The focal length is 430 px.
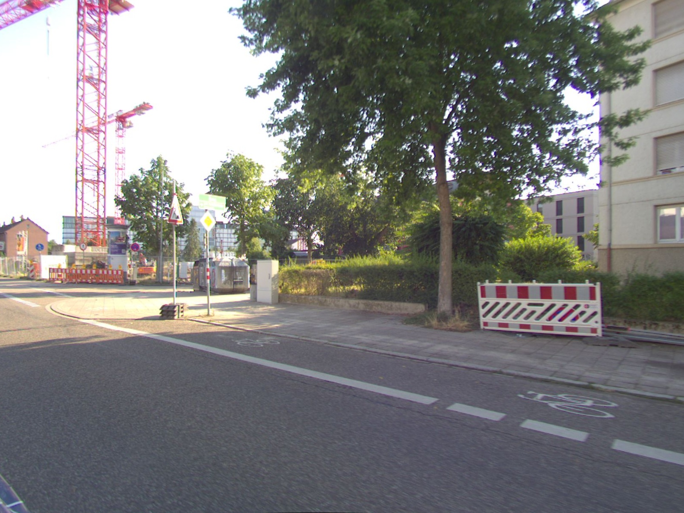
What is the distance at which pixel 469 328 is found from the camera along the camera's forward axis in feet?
30.8

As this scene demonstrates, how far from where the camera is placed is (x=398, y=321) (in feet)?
34.6

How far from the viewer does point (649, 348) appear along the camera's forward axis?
24.9 feet

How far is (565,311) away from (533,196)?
9.97ft

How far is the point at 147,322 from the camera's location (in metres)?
10.2

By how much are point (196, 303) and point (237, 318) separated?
408cm

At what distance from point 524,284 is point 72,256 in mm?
37630

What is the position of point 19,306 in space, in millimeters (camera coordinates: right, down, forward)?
(-10508, 1587, 13299)

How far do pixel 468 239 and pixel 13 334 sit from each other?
515 inches

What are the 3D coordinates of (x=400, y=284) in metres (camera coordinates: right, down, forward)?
(1.59, 0.75, 11.89)

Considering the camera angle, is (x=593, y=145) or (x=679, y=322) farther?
(x=593, y=145)

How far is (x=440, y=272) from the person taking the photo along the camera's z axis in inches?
437

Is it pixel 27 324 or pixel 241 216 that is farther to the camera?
pixel 241 216

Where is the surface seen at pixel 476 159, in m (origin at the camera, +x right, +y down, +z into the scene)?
(3.03, -2.15, 9.89)

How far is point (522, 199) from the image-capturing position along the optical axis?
1025 cm

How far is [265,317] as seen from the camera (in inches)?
449

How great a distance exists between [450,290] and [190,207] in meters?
27.1

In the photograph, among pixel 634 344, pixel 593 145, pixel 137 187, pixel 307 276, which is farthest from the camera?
pixel 137 187

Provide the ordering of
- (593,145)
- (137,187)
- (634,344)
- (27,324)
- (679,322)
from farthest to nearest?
(137,187)
(27,324)
(593,145)
(679,322)
(634,344)

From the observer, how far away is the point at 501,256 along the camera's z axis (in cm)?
1558

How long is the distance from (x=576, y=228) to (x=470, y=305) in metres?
67.4

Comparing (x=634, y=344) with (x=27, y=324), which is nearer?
(x=634, y=344)

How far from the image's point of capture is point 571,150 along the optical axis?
10372 mm
